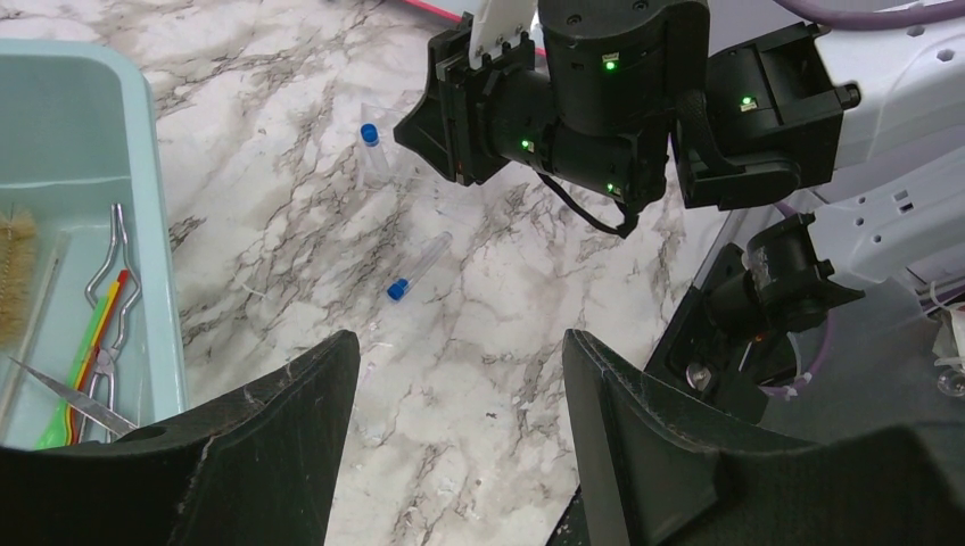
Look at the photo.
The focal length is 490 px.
the on-screen vertical direction for getting the blue cap at (396, 290) to the light teal plastic bin at (79, 141) is up
The gripper is, relative to the light teal plastic bin at (79, 141) in this image, on the right.
To line up with the blue cap at (396, 290), the gripper should sidestep left.
